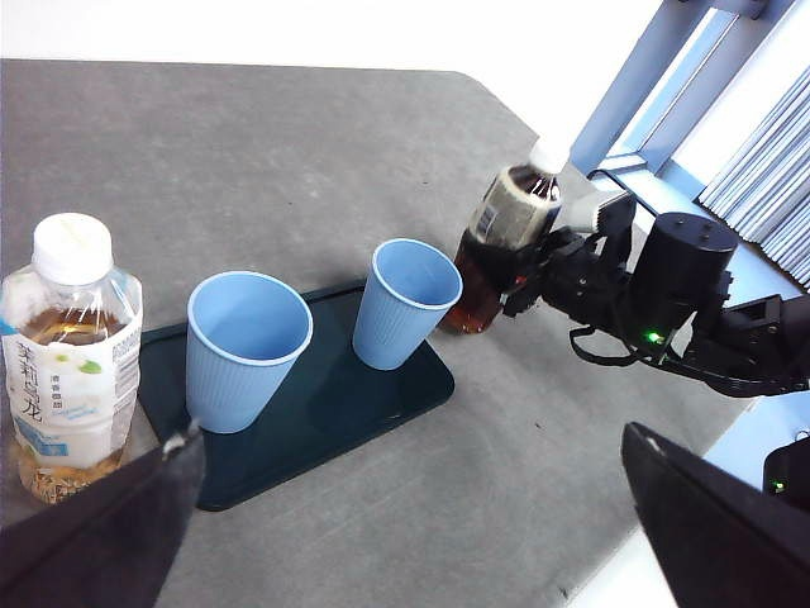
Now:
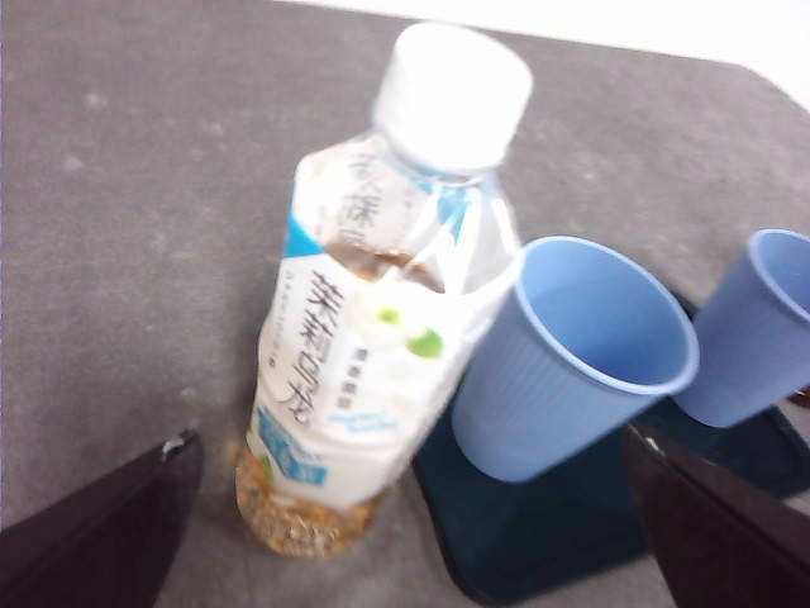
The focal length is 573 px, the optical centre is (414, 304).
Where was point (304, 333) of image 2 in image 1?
[23, 372]
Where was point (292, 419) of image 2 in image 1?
[33, 419]
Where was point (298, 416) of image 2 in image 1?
[35, 417]
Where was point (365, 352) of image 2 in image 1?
[57, 377]
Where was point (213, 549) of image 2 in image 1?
[9, 514]
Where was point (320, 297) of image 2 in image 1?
[24, 353]
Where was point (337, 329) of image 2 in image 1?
[37, 368]
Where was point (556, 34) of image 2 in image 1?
[290, 64]
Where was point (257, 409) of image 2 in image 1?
[13, 418]
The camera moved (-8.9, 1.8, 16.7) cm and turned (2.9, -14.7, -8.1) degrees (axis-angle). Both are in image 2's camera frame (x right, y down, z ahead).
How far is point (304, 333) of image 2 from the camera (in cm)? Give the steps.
In image 1: (23, 372)
Lens distortion: small
Without the rotation = (23, 372) rotated by (-2.9, 14.7, 8.1) degrees = (202, 352)
Parallax in x = 202 - 304 = -102 px
Pixels from centre = 202 - 414 = -212 px
Depth = (focal length * move right - pixels from centre * move ahead) / parallax = (573 * (-8.9) - (-212) * 16.7) / (-102) = (-5099.7 - (-3540.4)) / (-102) = -1559.3 / (-102) = 15.3 cm
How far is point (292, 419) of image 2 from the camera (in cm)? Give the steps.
In image 1: (33, 419)
Lens distortion: small
Without the rotation = (33, 419) rotated by (-2.9, 14.7, 8.1) degrees = (203, 394)
Parallax in x = 203 - 292 = -89 px
Pixels from centre = 203 - 414 = -211 px
Depth = (focal length * move right - pixels from centre * move ahead) / parallax = (573 * (-8.9) - (-211) * 16.7) / (-89) = (-5099.7 - (-3523.7)) / (-89) = -1576 / (-89) = 17.7 cm
